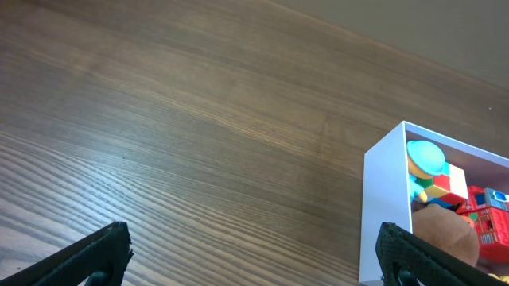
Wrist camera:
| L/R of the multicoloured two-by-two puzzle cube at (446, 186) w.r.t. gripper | right |
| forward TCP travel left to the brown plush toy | 14.5 cm |
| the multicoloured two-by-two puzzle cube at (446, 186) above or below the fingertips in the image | above |
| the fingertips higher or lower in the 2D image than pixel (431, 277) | higher |
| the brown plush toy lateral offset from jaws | right by 20.7 cm |
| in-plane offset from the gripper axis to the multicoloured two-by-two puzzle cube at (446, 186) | right by 25.6 cm, then down by 13.0 cm |
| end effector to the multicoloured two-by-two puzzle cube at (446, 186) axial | 21.2 cm |
